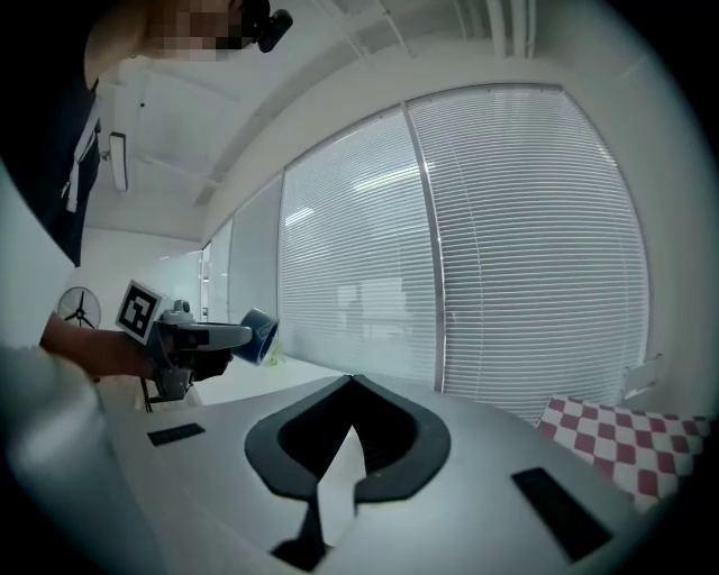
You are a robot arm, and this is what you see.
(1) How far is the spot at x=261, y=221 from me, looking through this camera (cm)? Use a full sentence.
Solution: From the viewpoint of this photo, the spot at x=261, y=221 is 130.1 centimeters away.
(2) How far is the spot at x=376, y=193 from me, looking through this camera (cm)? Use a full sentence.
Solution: From the viewpoint of this photo, the spot at x=376, y=193 is 78.9 centimeters away.
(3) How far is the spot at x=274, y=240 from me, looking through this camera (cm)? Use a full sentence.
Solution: From the viewpoint of this photo, the spot at x=274, y=240 is 117.3 centimeters away.
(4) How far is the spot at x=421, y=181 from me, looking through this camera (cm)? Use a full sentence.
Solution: From the viewpoint of this photo, the spot at x=421, y=181 is 68.1 centimeters away.
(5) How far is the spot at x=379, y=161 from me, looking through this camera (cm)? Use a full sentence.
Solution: From the viewpoint of this photo, the spot at x=379, y=161 is 78.5 centimeters away.
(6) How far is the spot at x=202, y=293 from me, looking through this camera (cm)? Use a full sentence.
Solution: From the viewpoint of this photo, the spot at x=202, y=293 is 237.8 centimeters away.
